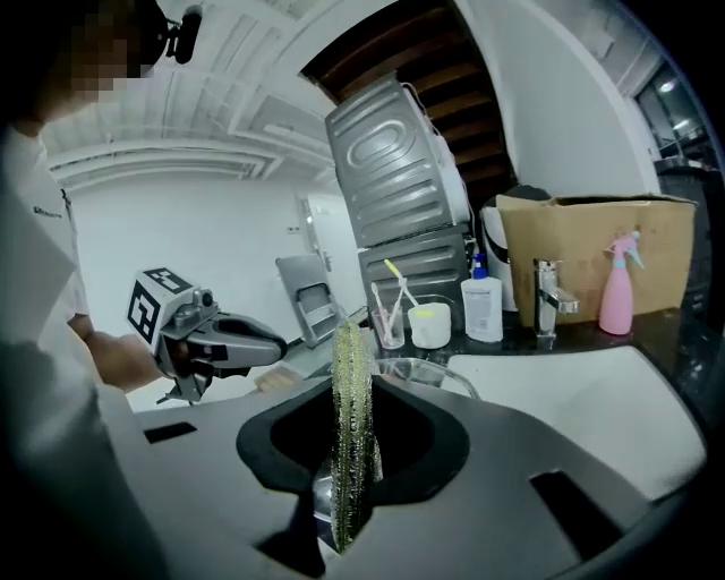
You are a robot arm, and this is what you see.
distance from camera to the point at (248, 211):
5.7 ft
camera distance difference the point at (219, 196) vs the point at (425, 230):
2.6 ft
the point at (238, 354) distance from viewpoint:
0.5 ft
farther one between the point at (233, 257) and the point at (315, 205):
the point at (315, 205)
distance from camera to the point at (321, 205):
8.4 ft
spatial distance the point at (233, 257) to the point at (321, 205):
5.2 ft
